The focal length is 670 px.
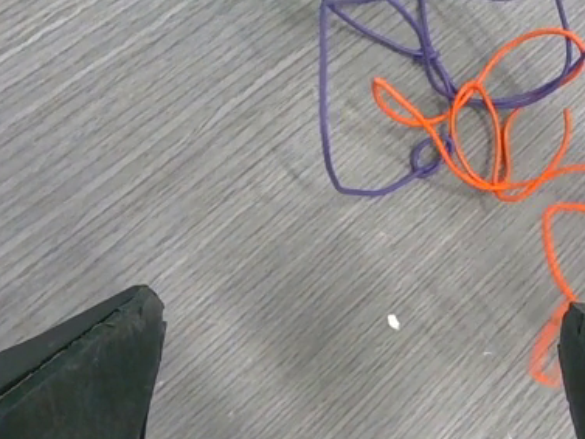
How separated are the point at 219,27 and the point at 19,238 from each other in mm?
93

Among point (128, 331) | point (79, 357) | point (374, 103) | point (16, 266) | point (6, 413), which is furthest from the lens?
point (374, 103)

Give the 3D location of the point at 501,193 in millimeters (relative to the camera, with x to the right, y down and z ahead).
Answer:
(78, -10, 244)

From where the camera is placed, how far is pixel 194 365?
21.1 cm

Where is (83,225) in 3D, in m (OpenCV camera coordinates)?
(-0.062, 0.002, 0.211)

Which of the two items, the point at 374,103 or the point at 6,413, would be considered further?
the point at 374,103

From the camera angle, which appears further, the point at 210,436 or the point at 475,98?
the point at 475,98

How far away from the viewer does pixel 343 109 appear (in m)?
0.236

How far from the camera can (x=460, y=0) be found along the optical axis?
0.837ft

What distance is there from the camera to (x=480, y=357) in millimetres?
232

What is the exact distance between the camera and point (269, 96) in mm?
231

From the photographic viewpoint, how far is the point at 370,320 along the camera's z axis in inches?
8.88

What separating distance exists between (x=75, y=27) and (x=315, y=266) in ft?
0.352

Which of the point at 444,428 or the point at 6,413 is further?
the point at 444,428

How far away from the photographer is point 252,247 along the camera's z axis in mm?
221

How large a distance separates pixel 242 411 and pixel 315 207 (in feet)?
0.231

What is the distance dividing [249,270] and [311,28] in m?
0.088

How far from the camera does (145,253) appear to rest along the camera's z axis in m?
0.214

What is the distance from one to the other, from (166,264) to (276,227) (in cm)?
3.7

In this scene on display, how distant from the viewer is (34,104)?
0.214 metres

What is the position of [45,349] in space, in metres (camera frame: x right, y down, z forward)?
(-0.038, 0.021, 0.110)

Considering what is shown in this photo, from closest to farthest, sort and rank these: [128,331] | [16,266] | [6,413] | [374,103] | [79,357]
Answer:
1. [6,413]
2. [79,357]
3. [128,331]
4. [16,266]
5. [374,103]

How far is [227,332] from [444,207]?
8.9cm
